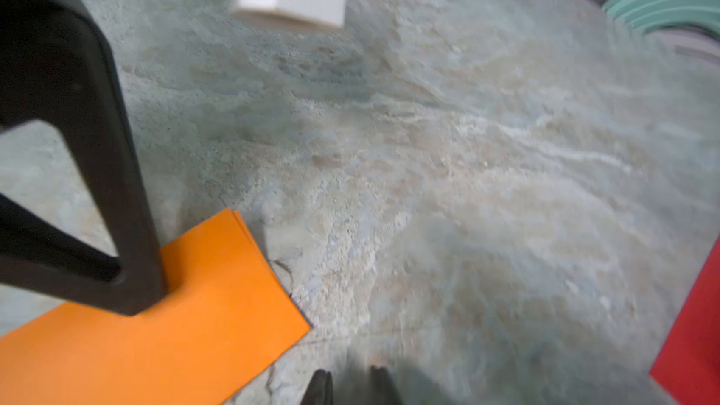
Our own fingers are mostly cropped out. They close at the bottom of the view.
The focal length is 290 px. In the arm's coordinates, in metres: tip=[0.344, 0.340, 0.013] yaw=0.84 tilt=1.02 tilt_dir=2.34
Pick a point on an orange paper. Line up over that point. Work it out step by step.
Orange paper: at (78, 396)
Spot straight below the gripper: (343, 391)
Gap right in the image: about -0.088 m
Gap up in the image: about -0.002 m
Image right, in the arm's axes = (cos(yaw), sin(yaw)) = (cos(0.84), sin(0.84)) = (0.667, 0.745)
Image up, in the arm's axes = (-sin(yaw), cos(yaw)) = (-0.745, 0.667)
Move = gap right * image right + gap up * image up = -0.088 * (0.667, 0.745) + (-0.002) * (-0.745, 0.667) = (-0.057, -0.067) m
Target = tip + move = (0.344, 0.340) + (-0.057, -0.067) = (0.287, 0.273) m
Length of the move = sqrt((-0.057)^2 + (-0.067)^2) = 0.088 m
Lined up before the move (within 0.02 m)? 0.088 >= 0.02, so no
